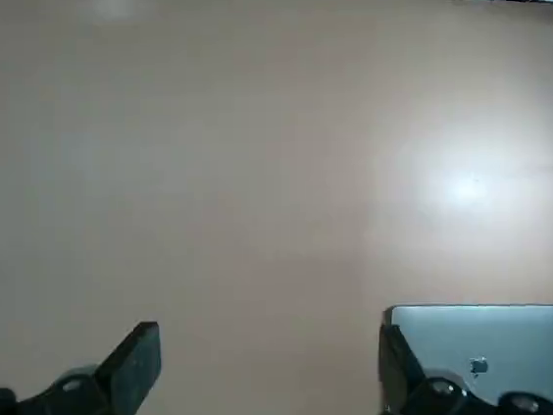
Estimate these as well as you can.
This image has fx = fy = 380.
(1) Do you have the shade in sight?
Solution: No
